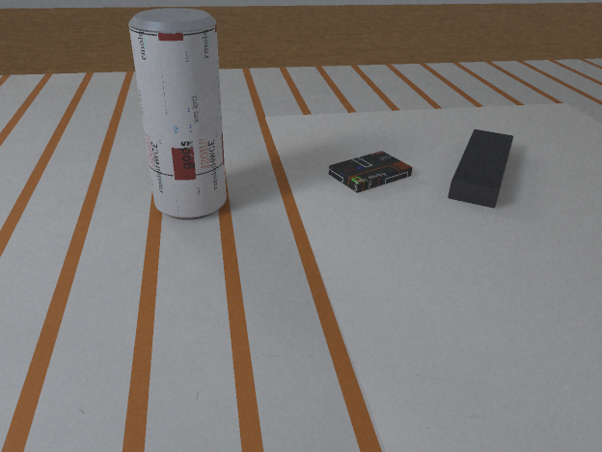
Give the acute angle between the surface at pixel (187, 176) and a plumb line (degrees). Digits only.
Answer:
0
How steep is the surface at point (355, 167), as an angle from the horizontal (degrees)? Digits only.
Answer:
0
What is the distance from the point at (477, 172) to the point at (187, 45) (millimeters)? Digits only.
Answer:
239
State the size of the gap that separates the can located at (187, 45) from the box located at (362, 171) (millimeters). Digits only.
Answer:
91
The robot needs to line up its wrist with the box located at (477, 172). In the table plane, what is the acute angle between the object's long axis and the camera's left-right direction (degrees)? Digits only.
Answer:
66
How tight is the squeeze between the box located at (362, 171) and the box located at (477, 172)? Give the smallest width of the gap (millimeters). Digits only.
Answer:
35
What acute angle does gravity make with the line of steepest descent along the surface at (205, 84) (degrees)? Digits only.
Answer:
0
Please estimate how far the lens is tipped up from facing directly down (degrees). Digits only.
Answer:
58
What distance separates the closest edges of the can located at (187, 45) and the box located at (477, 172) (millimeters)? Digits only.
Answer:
171
